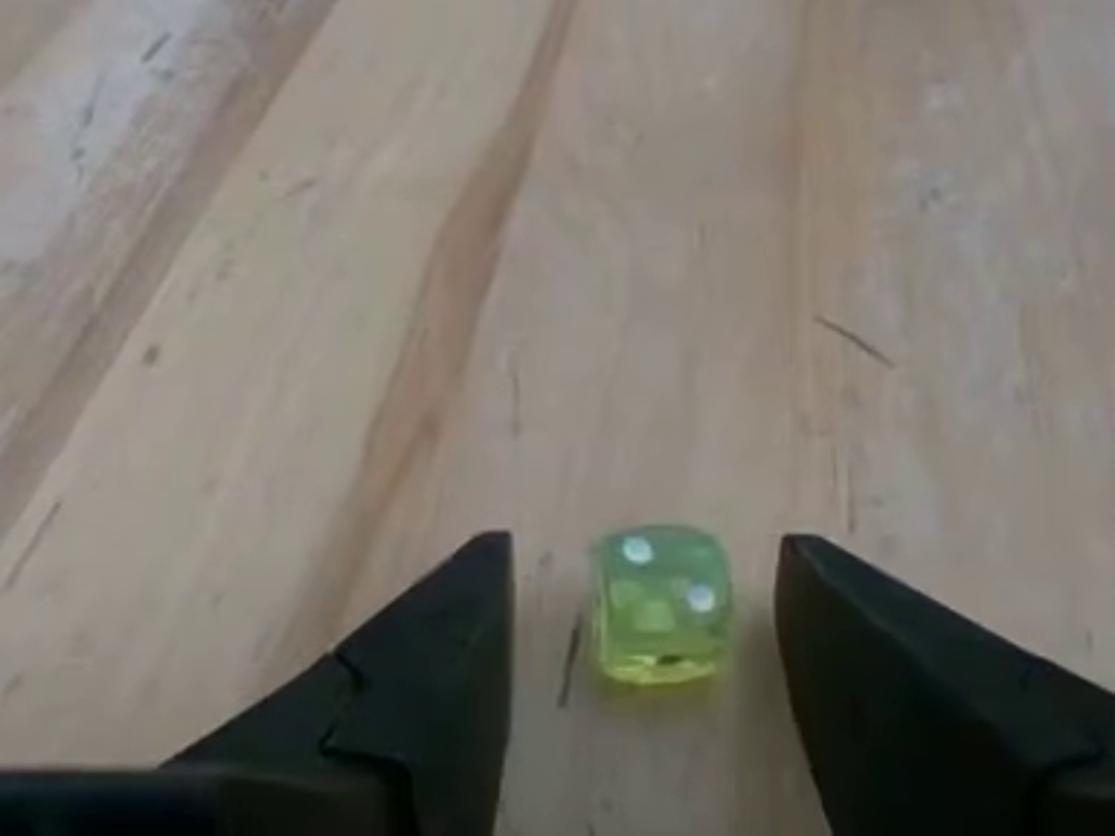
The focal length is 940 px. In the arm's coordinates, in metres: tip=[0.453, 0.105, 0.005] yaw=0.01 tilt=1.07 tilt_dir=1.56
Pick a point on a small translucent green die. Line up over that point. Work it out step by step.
Small translucent green die: at (660, 608)
Spot straight below the gripper: (641, 573)
Offset right in the image ≈ 0.001 m
Offset up in the image ≈ -0.007 m
Image right, in the arm's axes = (cos(yaw), sin(yaw)) = (cos(0.01), sin(0.01)) = (1.000, 0.010)
Image up, in the arm's axes = (-sin(yaw), cos(yaw)) = (-0.010, 1.000)
Move = offset right × image right + offset up × image up = 0.001 × (1.000, 0.010) + (-0.007) × (-0.010, 1.000) = (0.001, -0.007) m
New position = tip + move = (0.453, 0.105) + (0.001, -0.007) = (0.454, 0.098) m
Distance to move = √(0.001² + (-0.007)²) = 0.007 m
Lined up already (within 0.02 m)? 0.007 < 0.02, so yes
